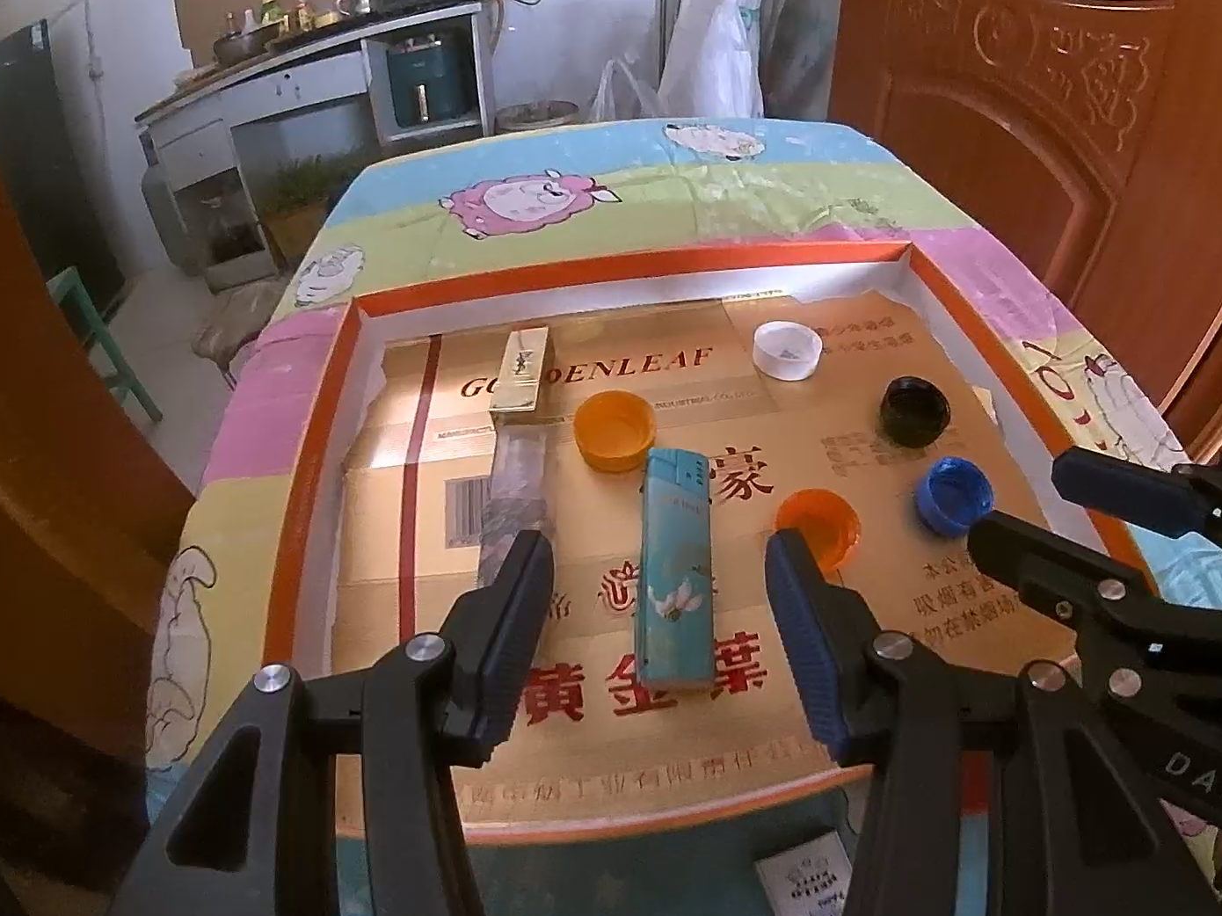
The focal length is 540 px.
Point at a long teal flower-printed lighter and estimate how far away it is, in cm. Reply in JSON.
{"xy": [673, 571], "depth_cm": 16.1}
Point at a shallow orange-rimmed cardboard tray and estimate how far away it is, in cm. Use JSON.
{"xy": [313, 483], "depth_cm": 17.1}
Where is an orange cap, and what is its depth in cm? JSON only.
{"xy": [816, 519], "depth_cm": 17.9}
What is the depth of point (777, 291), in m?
0.28
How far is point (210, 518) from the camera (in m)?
0.17
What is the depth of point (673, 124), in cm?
49.7
